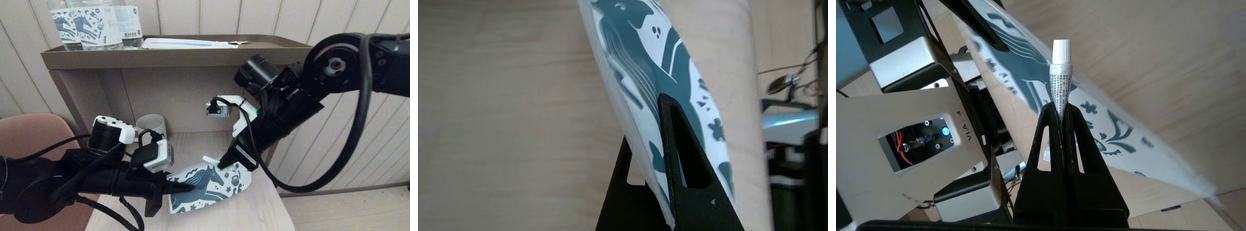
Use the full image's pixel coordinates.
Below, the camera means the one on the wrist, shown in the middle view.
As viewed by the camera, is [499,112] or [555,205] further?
[499,112]

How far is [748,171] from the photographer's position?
195 mm

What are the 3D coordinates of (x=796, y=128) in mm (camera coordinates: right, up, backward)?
(429, -33, -666)

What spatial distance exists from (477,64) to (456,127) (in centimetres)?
6.2

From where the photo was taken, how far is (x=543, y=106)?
9.18 inches

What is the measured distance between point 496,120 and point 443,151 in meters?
0.05

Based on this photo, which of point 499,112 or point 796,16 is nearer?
point 499,112

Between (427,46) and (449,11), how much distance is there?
4.5 cm

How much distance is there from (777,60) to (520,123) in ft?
3.76

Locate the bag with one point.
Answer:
(648, 60)

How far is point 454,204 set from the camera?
20.9 centimetres

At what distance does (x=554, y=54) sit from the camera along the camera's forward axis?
253 mm

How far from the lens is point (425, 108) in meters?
0.25

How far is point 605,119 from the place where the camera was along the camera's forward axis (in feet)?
0.72

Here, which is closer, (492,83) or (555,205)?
(555,205)

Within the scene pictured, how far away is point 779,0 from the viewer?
1.20 metres

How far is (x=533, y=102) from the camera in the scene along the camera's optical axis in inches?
9.29

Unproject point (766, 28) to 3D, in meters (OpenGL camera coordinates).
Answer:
(0.617, 0.377, -1.155)
